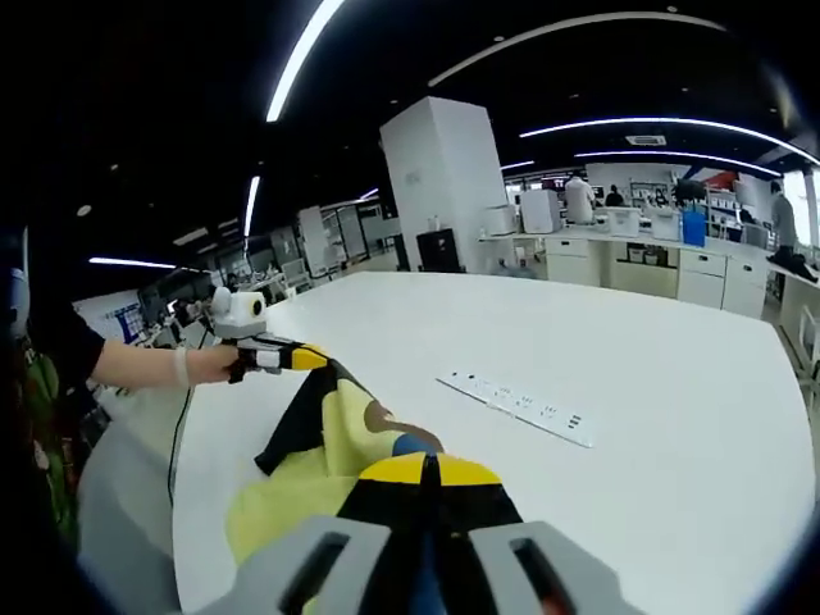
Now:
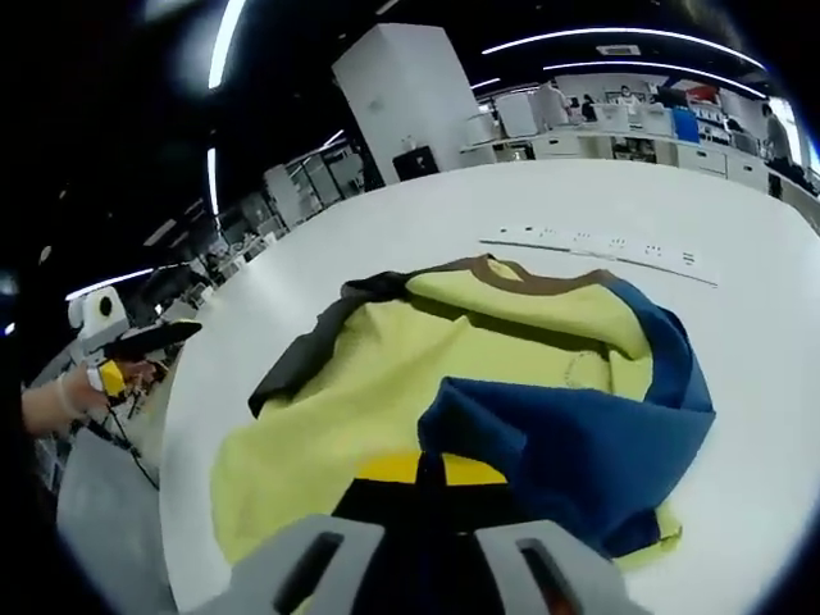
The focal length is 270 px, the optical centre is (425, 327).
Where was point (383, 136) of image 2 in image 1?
[413, 210]
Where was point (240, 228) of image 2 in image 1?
[265, 257]
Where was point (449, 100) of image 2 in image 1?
[478, 184]
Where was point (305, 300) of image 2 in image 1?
hidden
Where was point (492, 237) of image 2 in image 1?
[445, 378]
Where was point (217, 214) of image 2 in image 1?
[247, 236]
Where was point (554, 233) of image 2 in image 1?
[486, 385]
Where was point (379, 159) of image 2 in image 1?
[406, 232]
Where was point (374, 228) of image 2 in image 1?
[374, 331]
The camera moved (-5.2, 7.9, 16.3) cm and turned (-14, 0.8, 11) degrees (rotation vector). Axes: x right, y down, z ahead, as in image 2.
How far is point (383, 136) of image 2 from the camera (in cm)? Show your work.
In image 1: (413, 210)
Lens distortion: too large to triangulate
Depth ~ 248.8 cm
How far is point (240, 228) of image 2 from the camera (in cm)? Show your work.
In image 1: (265, 257)
Lens distortion: too large to triangulate
Depth ~ 430.5 cm
